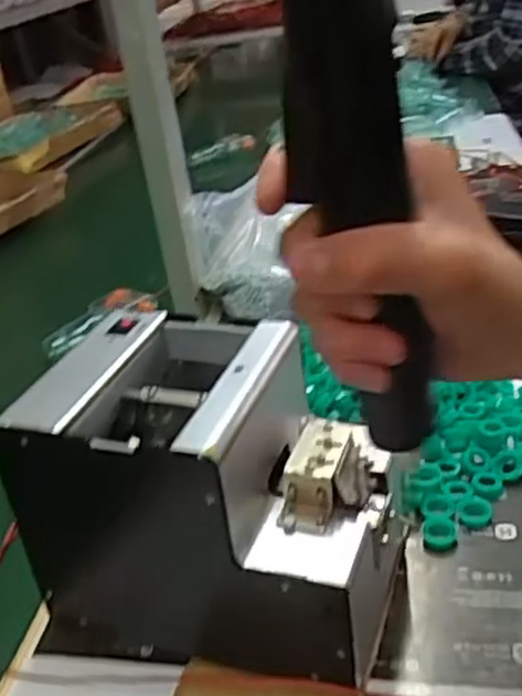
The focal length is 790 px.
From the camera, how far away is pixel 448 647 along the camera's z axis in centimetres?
43.2

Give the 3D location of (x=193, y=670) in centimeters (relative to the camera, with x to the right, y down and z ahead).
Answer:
(-3.5, 16.9, 42.1)

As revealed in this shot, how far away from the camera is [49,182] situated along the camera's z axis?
118.3 centimetres

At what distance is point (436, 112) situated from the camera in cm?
137.1

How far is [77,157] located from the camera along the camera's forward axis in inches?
61.95

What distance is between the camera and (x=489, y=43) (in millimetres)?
1653

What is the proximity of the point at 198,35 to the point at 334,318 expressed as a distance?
2140 mm

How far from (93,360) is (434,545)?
0.239 m

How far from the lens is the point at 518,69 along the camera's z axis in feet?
5.478

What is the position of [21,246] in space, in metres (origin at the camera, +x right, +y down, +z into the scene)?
(-0.365, -0.155, 1.201)

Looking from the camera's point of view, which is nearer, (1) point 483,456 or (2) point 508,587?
(2) point 508,587

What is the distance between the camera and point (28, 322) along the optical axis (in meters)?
1.065

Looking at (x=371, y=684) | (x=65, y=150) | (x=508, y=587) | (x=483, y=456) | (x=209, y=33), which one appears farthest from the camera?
(x=209, y=33)

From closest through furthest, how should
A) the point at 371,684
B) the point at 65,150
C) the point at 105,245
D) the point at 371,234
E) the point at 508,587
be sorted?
the point at 371,234, the point at 371,684, the point at 508,587, the point at 105,245, the point at 65,150

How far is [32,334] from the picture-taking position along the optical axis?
104.8cm

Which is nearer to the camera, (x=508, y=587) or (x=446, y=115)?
(x=508, y=587)

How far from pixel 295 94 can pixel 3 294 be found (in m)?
0.886

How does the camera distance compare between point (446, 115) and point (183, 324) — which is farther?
point (446, 115)

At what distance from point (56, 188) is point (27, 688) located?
88.7 cm

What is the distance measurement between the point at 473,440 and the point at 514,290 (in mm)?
273

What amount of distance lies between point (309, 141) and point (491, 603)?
0.970 ft

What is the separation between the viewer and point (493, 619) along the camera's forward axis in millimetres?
445

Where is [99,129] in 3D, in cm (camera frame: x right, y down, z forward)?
(-34.1, -46.2, 165.8)
